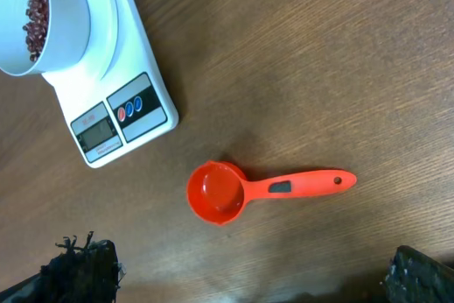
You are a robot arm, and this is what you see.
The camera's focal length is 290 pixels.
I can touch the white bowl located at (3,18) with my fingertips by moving 10.8 inches to the left, 3.0 inches up and 10.3 inches forward.
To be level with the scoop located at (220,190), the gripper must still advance 6.6 inches.
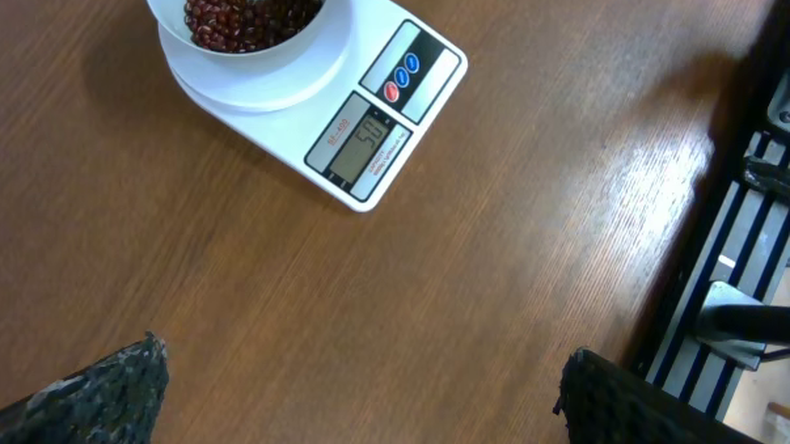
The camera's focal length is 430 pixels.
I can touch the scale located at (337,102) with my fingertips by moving 1.0 inches to the left, 0.4 inches up and 10.0 inches forward.
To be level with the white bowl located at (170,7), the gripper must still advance 9.3 inches.
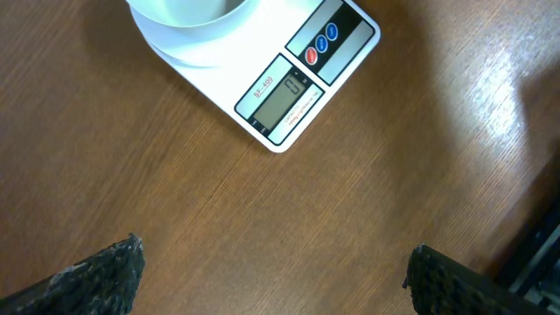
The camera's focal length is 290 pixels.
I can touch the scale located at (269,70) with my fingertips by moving 0.4 inches to the left, 1.2 inches up and 7.8 inches forward.
